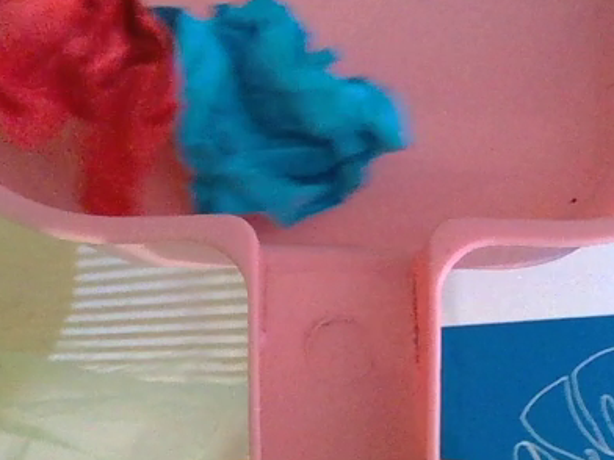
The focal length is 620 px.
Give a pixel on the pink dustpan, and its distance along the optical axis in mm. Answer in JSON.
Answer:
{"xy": [461, 49], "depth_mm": 136}

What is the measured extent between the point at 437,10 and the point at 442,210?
47 millimetres

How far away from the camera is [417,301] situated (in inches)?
3.26

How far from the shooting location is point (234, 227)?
0.274 feet

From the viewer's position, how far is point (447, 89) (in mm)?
133

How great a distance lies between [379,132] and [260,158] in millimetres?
23

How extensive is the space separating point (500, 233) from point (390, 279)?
16 mm

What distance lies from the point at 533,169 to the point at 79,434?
47.9 cm

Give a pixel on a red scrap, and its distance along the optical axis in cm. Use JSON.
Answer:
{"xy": [24, 33], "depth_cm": 10.2}

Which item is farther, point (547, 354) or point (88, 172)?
point (547, 354)

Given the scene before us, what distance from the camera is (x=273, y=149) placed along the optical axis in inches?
4.74

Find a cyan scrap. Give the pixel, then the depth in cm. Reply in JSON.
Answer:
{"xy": [274, 111], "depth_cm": 12.1}

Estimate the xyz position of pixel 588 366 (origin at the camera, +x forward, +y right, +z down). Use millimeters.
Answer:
(617, 292, 142)

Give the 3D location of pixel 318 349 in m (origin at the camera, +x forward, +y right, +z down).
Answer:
(0.083, 0.002, 0.016)

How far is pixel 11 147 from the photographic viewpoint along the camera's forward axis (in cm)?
11.5

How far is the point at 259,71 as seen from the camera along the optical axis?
0.405 ft

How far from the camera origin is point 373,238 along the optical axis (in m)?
0.126

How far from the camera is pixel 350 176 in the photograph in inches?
4.82

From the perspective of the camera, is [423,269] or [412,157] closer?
[423,269]

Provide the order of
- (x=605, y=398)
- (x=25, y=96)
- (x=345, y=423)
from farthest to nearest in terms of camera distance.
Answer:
1. (x=605, y=398)
2. (x=25, y=96)
3. (x=345, y=423)
